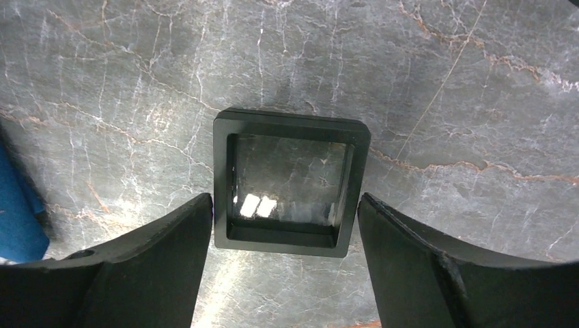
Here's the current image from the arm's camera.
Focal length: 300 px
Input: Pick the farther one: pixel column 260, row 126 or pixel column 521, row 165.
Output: pixel column 521, row 165
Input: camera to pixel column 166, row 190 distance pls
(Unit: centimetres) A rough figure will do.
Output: ~17 cm
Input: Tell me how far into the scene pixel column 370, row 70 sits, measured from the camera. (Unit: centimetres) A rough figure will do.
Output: ~14 cm
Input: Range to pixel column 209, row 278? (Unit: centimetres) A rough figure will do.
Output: ~19 cm
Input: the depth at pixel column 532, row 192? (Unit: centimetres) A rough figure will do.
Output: ~16 cm
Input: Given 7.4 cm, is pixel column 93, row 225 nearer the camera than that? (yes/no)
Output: no
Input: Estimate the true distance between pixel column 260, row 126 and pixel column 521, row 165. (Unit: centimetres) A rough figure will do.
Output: ~14 cm
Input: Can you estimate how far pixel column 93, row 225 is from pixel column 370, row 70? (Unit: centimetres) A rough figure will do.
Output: ~18 cm
